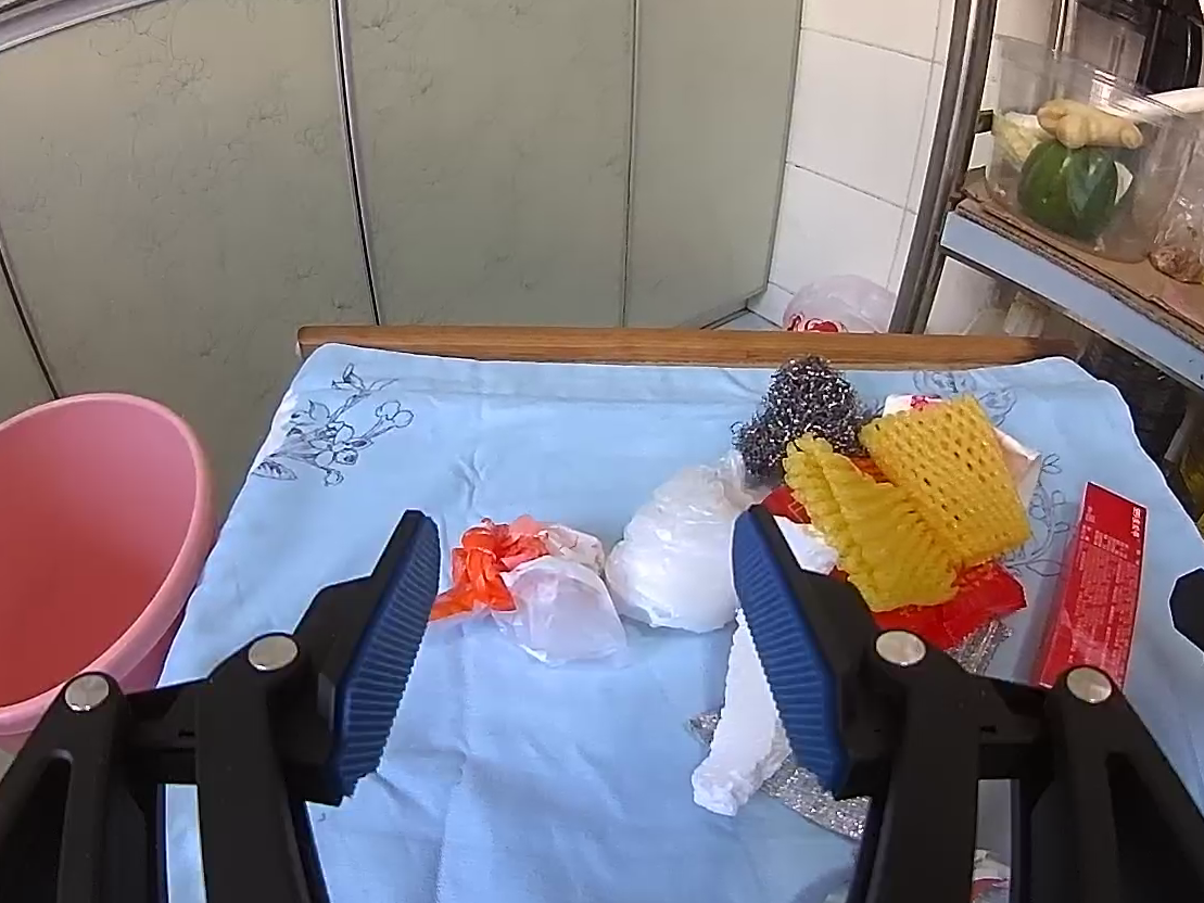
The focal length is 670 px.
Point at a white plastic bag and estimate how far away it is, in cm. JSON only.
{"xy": [671, 570], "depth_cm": 22.3}
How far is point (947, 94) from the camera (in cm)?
50.4
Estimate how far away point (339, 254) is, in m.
0.71
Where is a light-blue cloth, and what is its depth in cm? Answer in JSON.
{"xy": [527, 864], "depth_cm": 16.4}
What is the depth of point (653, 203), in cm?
99.5
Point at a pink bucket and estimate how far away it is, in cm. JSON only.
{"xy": [50, 556], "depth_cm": 32.6}
